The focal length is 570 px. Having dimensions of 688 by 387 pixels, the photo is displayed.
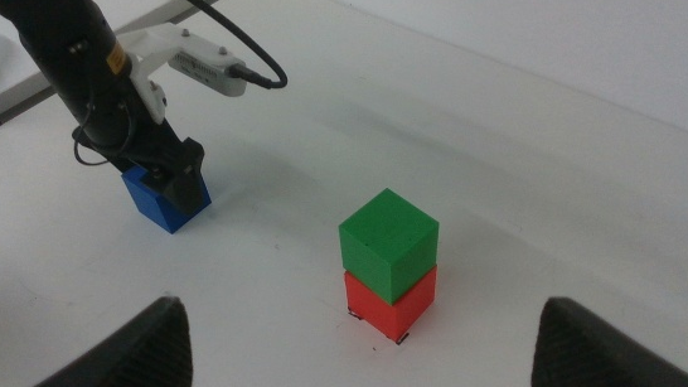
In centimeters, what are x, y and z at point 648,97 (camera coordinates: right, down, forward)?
(30.2, -9.5, 57.4)

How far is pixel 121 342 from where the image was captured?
93 mm

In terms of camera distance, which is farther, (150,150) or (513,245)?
(513,245)

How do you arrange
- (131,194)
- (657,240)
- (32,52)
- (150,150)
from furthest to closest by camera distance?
(131,194) > (657,240) > (150,150) > (32,52)

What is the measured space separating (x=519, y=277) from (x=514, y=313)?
3.5cm

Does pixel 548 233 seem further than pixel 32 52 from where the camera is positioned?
Yes

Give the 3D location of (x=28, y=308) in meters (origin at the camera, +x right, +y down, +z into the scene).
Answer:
(-0.274, 0.099, 0.492)

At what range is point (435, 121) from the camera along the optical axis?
0.61m

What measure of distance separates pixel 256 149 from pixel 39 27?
27.1 centimetres

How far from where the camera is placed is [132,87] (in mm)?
423

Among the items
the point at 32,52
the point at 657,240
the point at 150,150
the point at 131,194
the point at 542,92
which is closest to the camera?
the point at 32,52

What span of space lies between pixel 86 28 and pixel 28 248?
264 mm

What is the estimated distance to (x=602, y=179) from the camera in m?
0.55

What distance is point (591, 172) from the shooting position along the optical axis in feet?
1.81

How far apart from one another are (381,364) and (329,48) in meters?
0.42

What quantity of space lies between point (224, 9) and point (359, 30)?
199 millimetres

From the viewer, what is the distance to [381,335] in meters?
0.45

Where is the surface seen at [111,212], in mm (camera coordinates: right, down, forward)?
(-229, 19, 558)

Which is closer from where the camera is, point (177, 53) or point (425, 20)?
point (177, 53)

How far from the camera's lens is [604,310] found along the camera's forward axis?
1.496ft

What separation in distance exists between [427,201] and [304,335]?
0.17 metres

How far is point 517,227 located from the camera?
0.52 metres

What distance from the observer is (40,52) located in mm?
368
